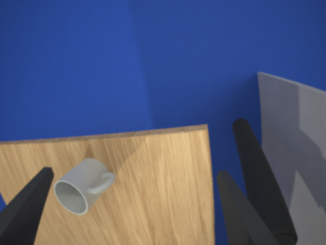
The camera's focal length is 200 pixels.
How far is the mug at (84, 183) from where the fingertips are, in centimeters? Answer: 21.4
